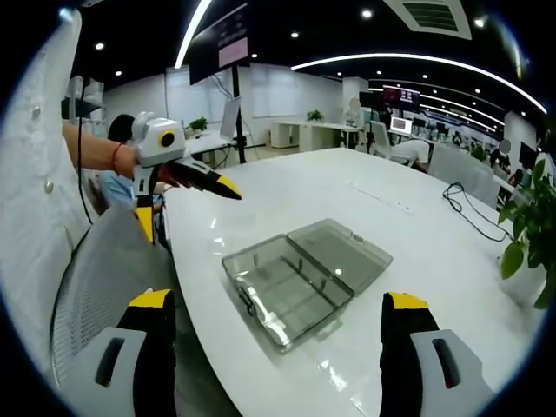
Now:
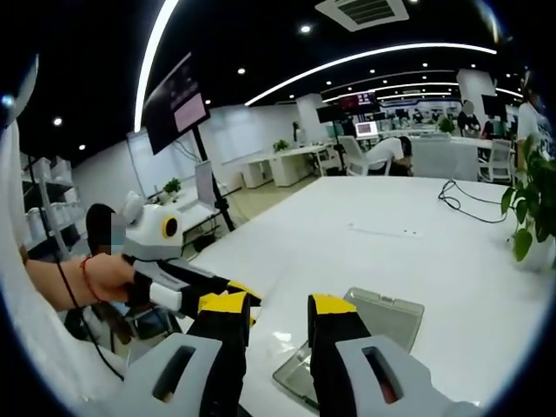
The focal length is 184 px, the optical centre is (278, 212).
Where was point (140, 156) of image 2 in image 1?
[174, 92]
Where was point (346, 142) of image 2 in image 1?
[377, 129]
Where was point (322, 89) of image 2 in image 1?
[371, 77]
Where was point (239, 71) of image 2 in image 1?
[292, 35]
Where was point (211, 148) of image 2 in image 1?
[247, 97]
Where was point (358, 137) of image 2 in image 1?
[390, 130]
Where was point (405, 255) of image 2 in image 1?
[391, 219]
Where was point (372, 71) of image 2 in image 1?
[424, 77]
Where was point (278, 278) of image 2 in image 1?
[266, 201]
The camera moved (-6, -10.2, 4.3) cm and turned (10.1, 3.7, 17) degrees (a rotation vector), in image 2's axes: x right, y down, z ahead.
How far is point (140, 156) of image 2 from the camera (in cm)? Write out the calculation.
Match in image 1: (174, 92)
Lens distortion: too large to triangulate
Depth by eye: about 369.4 cm
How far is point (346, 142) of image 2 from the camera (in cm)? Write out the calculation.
Match in image 1: (377, 129)
Lens distortion: too large to triangulate
Depth by eye: about 186.3 cm
